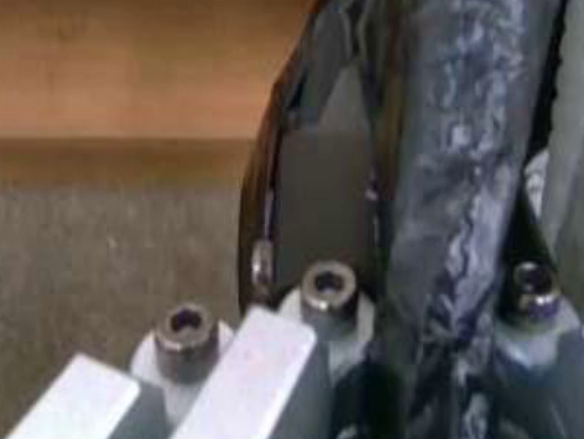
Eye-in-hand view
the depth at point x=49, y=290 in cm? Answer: 59.1
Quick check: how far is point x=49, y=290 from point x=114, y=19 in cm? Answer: 17.8
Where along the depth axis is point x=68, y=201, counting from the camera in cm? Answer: 61.9
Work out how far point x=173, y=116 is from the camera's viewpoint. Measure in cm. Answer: 59.2
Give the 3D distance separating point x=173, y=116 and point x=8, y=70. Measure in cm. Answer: 13.3
